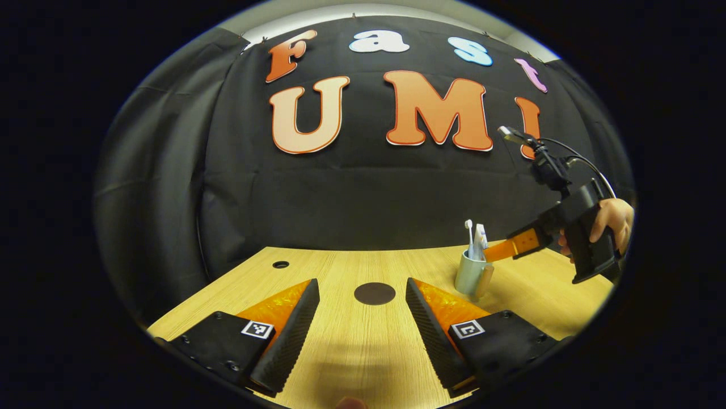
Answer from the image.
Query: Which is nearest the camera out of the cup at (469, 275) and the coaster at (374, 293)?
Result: The cup.
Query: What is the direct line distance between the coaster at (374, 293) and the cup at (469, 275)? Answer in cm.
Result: ~23.7 cm.
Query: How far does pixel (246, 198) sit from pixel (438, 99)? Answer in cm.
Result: ~82.6 cm.
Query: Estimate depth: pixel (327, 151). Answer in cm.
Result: ~56.5 cm.
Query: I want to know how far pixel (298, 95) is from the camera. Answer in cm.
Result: ~50.8 cm.
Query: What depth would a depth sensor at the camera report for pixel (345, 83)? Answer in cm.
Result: ~48.9 cm.
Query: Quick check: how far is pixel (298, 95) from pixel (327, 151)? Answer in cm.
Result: ~28.5 cm.
